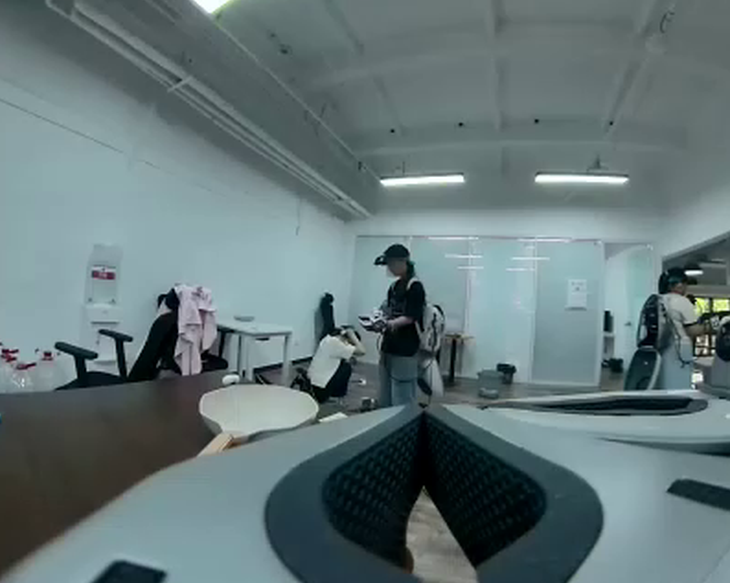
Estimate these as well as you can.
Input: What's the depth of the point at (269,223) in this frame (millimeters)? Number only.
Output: 4070
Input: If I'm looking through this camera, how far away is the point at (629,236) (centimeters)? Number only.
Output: 371.2
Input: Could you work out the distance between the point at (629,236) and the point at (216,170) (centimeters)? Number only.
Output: 679.6
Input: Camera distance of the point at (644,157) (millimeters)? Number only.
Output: 3057
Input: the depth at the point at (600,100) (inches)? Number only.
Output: 97.9
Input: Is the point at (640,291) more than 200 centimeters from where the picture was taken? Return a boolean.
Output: true
